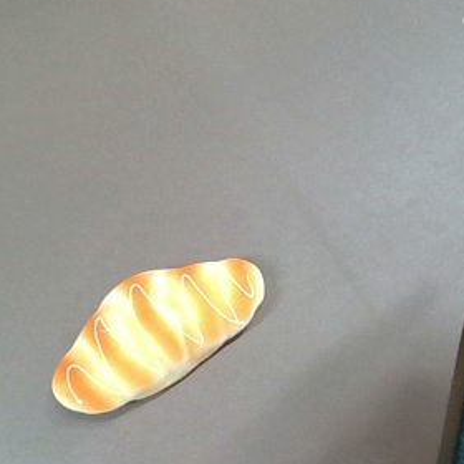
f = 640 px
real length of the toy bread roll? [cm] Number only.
12.7

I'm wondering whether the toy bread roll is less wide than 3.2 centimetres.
no

